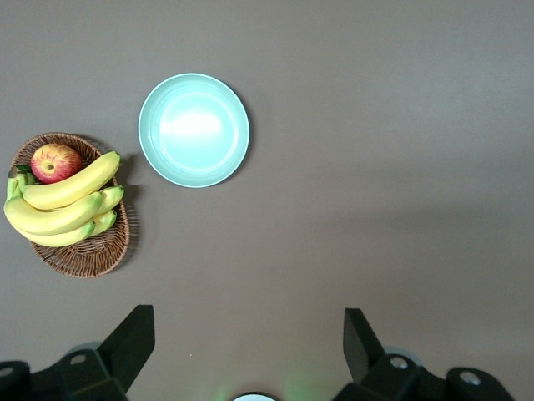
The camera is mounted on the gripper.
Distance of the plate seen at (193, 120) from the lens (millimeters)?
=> About 583 mm.
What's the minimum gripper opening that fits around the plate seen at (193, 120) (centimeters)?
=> It's about 19.6 cm across.
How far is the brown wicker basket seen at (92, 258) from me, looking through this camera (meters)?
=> 0.641 m from the camera.
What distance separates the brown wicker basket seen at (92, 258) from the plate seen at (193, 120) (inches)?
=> Approximately 13.5 in.
